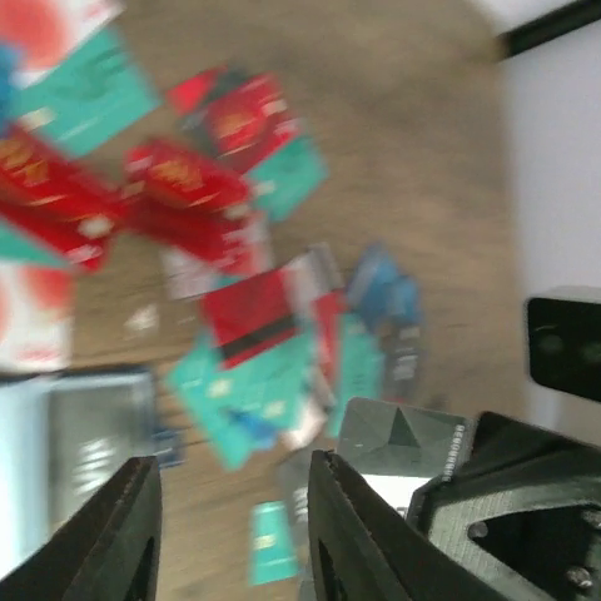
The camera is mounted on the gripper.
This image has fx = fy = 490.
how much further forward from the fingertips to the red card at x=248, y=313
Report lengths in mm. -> 243
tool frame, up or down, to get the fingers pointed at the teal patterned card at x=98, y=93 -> up
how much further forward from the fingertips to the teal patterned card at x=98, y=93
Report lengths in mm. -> 240
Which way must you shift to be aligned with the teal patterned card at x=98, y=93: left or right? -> left
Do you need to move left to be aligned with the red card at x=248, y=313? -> No
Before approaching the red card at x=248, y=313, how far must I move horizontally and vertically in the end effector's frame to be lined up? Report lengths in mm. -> right: 10 and down: 81
